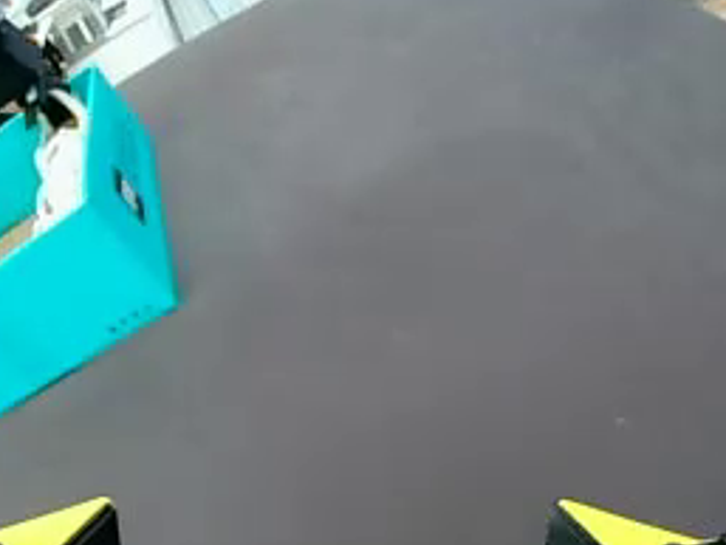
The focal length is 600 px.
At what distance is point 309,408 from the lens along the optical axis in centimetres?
40.8

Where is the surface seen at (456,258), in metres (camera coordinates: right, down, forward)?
(0.071, -0.011, 0.450)

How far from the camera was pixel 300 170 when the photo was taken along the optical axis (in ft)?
1.95

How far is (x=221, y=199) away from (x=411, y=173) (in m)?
0.21

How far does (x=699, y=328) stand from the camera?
1.116 ft

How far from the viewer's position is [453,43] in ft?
2.15

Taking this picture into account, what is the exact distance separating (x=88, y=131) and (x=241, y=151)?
18.9 cm

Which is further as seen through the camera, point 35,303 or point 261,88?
point 261,88

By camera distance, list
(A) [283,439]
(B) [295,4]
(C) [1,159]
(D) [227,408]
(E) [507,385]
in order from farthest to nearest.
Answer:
(B) [295,4] > (C) [1,159] > (D) [227,408] > (A) [283,439] > (E) [507,385]

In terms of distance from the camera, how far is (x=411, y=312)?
432mm

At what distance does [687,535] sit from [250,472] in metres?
0.28

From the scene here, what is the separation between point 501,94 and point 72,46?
2322mm

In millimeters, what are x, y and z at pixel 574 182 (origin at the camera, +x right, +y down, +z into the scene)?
(171, -73, 457)

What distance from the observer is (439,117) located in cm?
57.2

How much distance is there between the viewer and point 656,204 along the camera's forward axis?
0.41 m

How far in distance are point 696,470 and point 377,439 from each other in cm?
20.0

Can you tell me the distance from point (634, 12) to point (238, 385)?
0.57 metres

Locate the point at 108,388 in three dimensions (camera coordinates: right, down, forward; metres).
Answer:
(-0.224, 0.102, 0.488)

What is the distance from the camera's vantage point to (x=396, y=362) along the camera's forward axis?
1.338 feet

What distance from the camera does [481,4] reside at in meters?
0.70

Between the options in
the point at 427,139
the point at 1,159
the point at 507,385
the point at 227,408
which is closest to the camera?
the point at 507,385

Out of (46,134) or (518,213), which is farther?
(46,134)

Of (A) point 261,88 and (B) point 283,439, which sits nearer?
(B) point 283,439
